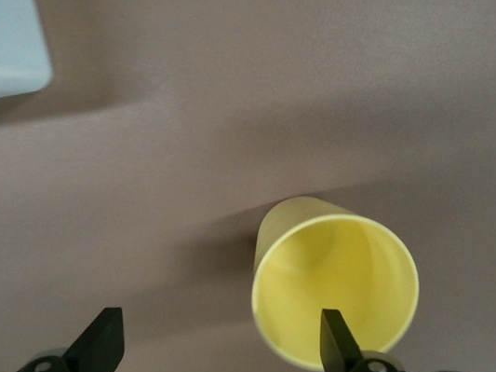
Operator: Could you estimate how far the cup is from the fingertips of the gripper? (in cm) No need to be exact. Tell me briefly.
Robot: The Euclidean distance from the gripper fingertips to the cup is 10 cm.
